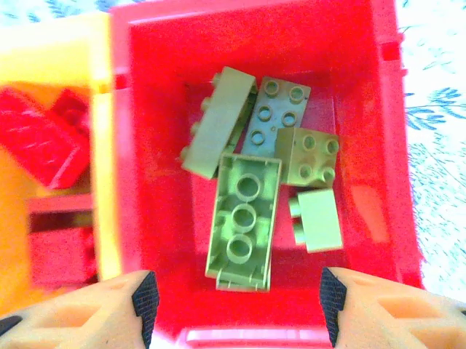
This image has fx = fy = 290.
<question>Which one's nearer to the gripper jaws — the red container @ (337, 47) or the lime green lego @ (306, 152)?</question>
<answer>The lime green lego.</answer>
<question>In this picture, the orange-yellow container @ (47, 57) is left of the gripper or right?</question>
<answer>Left.</answer>
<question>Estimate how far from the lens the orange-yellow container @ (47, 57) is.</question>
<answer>Roughly 0.145 m.</answer>
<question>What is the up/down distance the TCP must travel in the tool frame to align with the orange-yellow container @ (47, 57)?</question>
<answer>0.065 m up.</answer>
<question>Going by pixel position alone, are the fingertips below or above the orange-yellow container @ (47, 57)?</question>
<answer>Below.</answer>
